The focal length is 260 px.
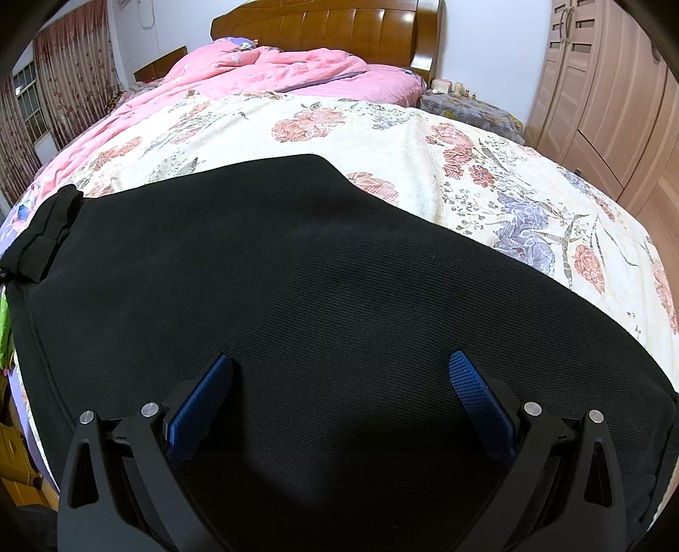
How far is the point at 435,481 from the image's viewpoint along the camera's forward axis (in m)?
0.078

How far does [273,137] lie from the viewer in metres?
0.260

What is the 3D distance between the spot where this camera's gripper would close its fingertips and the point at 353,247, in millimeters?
54

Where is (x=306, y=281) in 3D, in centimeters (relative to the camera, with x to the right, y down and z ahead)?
(-1.7, 0.0, 12.7)

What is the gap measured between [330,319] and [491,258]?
88 mm

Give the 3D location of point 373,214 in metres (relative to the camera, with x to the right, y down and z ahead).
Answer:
(0.018, -0.039, 0.147)

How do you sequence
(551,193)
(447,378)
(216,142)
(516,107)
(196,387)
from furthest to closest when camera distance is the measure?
1. (516,107)
2. (216,142)
3. (551,193)
4. (447,378)
5. (196,387)

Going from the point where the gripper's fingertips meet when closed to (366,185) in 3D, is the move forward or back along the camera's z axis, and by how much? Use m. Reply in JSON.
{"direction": "forward", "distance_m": 0.069}

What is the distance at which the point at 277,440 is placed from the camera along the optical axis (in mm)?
91

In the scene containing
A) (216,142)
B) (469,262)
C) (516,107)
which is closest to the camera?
(469,262)

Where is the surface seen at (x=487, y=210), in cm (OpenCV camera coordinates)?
(11.7, -5.7, 18.2)

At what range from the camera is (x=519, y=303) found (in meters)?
0.108

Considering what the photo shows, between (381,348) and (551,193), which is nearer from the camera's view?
(381,348)

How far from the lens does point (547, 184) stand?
21.3 centimetres

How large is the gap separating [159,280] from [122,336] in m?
0.044

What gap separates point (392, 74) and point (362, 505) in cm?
137.1

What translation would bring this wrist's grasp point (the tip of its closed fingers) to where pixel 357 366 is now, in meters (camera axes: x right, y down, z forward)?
(0.005, -0.002, -0.025)

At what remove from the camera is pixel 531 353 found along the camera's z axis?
0.096 m

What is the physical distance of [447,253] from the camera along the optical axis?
125 mm

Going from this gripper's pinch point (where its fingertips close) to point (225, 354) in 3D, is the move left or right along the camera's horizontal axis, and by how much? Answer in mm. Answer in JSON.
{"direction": "left", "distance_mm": 54}

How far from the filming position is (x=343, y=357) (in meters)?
0.107

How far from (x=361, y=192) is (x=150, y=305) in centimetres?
14.5

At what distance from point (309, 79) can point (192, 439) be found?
1.077 m

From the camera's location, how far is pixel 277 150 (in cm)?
24.1

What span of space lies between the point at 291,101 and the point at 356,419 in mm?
428

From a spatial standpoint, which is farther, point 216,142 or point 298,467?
point 216,142

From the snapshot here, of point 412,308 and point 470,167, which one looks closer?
point 412,308
